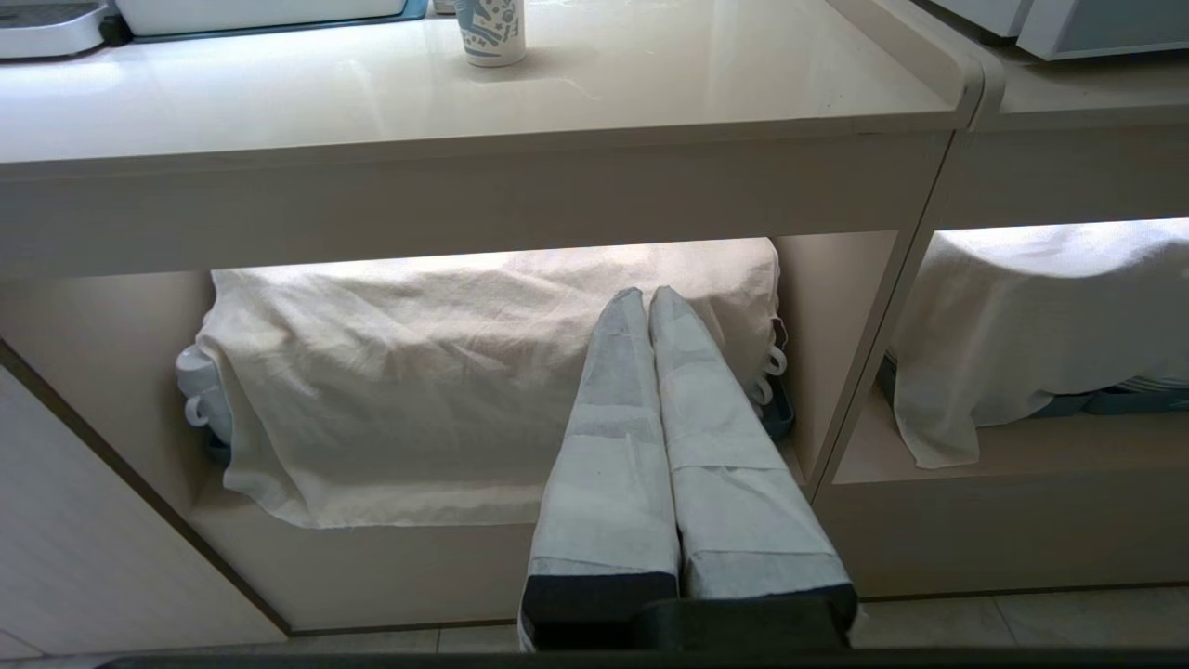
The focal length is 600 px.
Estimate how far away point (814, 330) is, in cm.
71.8
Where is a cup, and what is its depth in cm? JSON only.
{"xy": [502, 31], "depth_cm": 50.6}
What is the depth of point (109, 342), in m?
0.660
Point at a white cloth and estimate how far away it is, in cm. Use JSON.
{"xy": [1046, 309], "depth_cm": 71.2}
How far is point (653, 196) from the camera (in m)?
0.466
